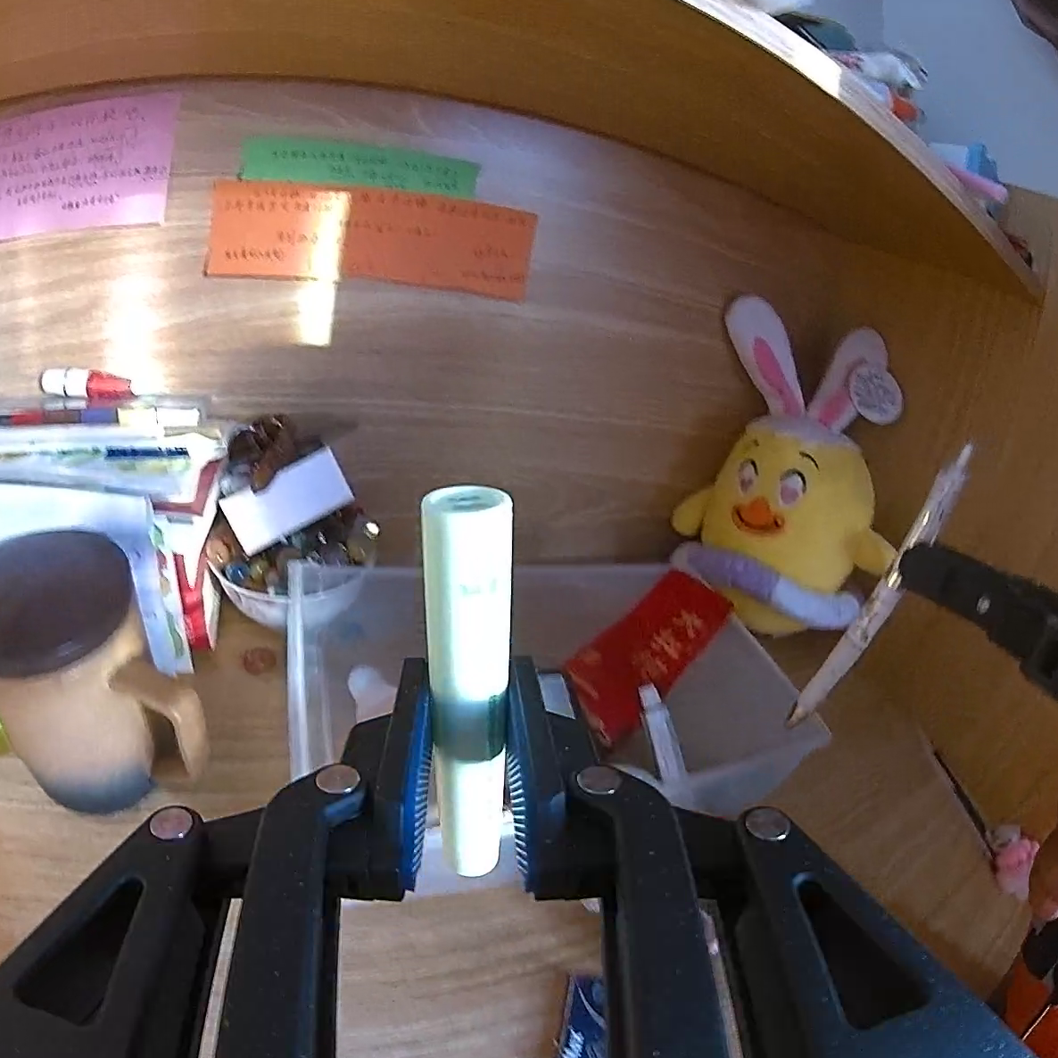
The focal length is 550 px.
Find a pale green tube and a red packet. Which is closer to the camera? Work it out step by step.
Pale green tube: pixel (463, 521), depth ≈ 9.0 cm
Red packet: pixel (672, 626), depth ≈ 31.9 cm
Depths: 9.0 < 31.9
Closer: pale green tube
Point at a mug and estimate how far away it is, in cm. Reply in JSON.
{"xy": [47, 626], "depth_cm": 15.7}
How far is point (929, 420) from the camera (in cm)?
32.5
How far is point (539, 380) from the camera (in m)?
0.39
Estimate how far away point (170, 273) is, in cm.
27.2
